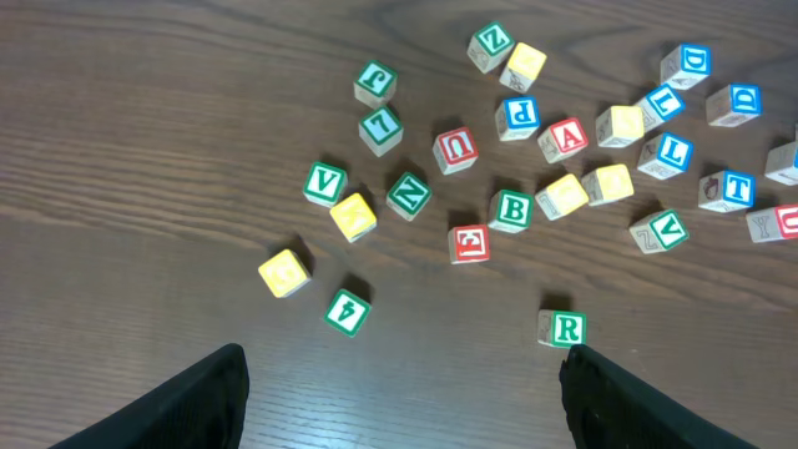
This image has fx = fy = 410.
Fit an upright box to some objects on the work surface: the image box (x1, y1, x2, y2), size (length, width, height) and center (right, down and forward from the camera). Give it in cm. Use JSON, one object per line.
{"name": "green letter cube", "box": [488, 190, 532, 233], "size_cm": [3.5, 3.4, 3.0], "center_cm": [10.0, -1.0, 37.2]}
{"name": "green letter cube", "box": [359, 106, 403, 157], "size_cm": [3.3, 3.3, 3.0], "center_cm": [-1.7, -8.3, 37.9]}
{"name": "yellow cube", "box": [535, 173, 589, 221], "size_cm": [3.4, 3.0, 3.1], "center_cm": [14.9, -2.3, 37.7]}
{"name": "green letter cube", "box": [630, 210, 690, 254], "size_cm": [3.4, 3.4, 3.0], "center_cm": [24.1, 0.6, 37.7]}
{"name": "red letter cube", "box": [433, 127, 479, 175], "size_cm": [3.4, 3.4, 3.0], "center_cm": [5.1, -6.6, 37.9]}
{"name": "yellow cube", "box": [581, 163, 635, 206], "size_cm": [3.4, 3.1, 3.1], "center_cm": [19.5, -3.5, 38.1]}
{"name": "green letter cube", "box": [354, 60, 398, 109], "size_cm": [3.4, 3.4, 3.0], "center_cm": [-2.1, -12.9, 38.6]}
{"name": "red letter cube", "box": [537, 118, 589, 163], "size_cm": [3.4, 3.3, 3.0], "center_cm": [15.5, -7.8, 38.7]}
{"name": "blue letter cube", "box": [698, 170, 756, 213], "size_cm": [3.5, 3.2, 3.0], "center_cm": [31.5, -3.0, 38.7]}
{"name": "yellow cube", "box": [596, 106, 645, 148], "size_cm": [3.3, 3.2, 3.1], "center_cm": [21.4, -9.2, 39.2]}
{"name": "yellow cube", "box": [499, 42, 547, 92], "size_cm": [3.3, 3.1, 3.1], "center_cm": [12.1, -15.1, 39.7]}
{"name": "green letter cube", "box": [468, 21, 515, 74], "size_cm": [3.4, 3.3, 3.1], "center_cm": [9.0, -17.2, 39.9]}

